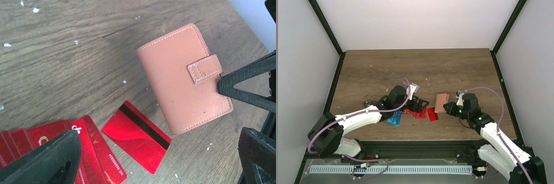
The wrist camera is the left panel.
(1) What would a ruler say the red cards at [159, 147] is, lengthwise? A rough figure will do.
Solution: 9 centimeters
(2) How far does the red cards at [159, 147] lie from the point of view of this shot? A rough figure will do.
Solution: 25 centimeters
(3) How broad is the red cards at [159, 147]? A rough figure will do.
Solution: 5 centimeters
